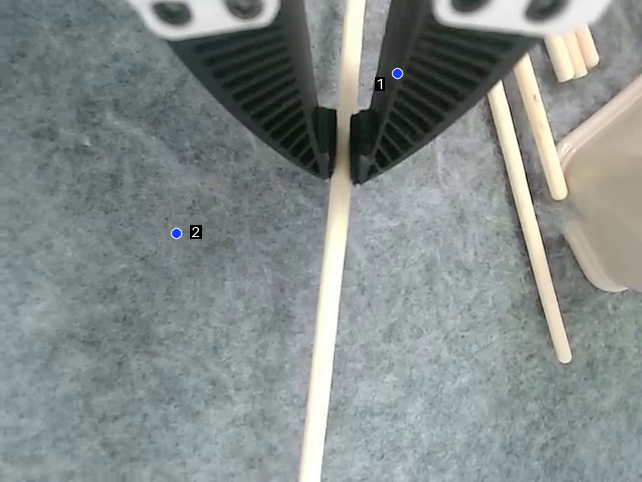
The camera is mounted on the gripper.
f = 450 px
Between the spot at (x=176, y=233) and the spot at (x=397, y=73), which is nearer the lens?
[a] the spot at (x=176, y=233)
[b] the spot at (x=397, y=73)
[b] the spot at (x=397, y=73)
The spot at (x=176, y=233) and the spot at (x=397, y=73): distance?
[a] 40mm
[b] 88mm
[b] 88mm
